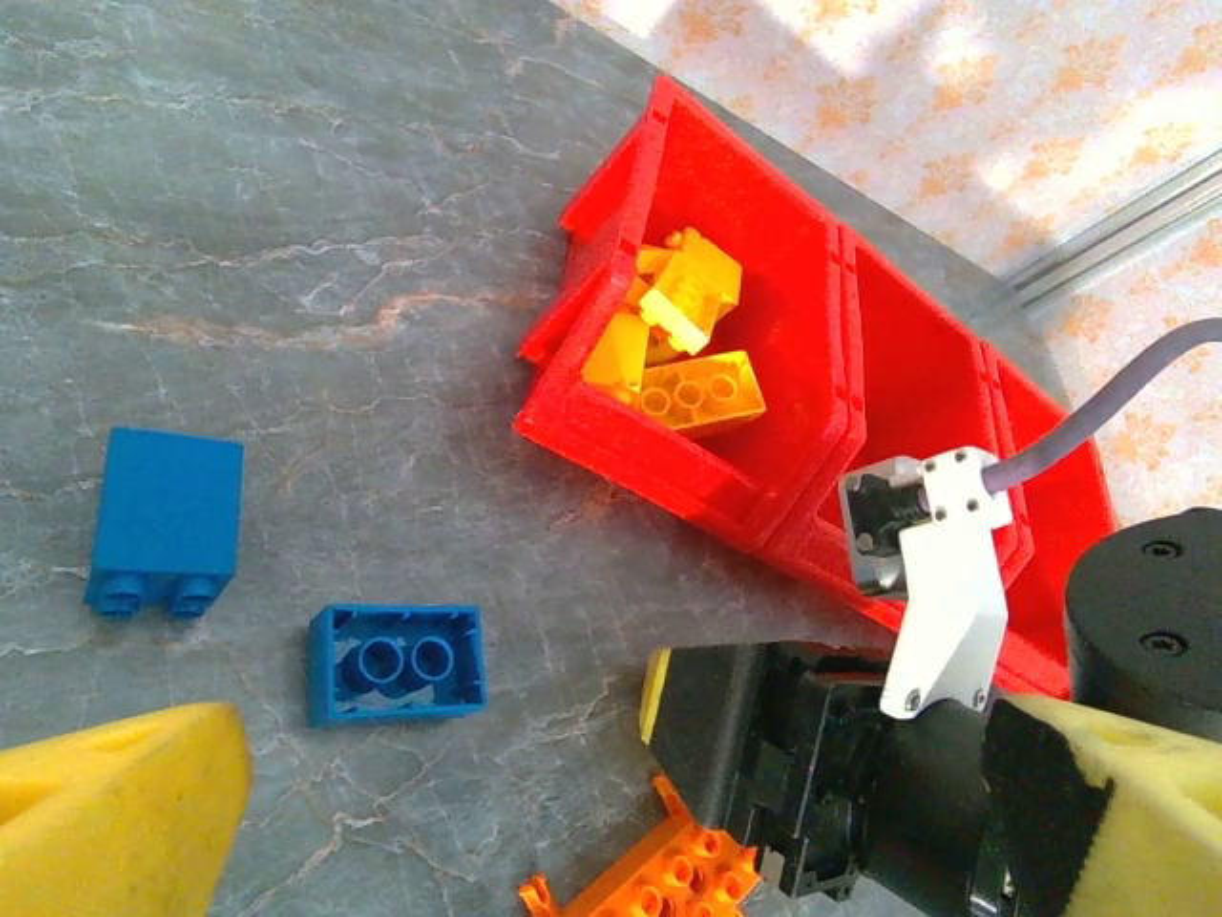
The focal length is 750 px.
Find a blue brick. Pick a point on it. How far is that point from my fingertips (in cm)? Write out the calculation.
Where the fingertips would meet: pixel (611, 738), depth ≈ 9.4 cm
Blue brick: pixel (172, 486), depth ≈ 19.3 cm
Ahead = object depth - fingertip depth = 19.3 - 9.4 = 9.9 cm
Right of the fingertips ≈ -11.2 cm
Down from the fingertips ≈ -2.8 cm
Total distance = √(ahead² + right² + down²) = √(9.9² + (-11.2)² + (-2.8)²) = 15.2 cm
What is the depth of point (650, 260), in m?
0.348
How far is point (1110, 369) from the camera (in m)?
0.732
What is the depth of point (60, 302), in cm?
22.6
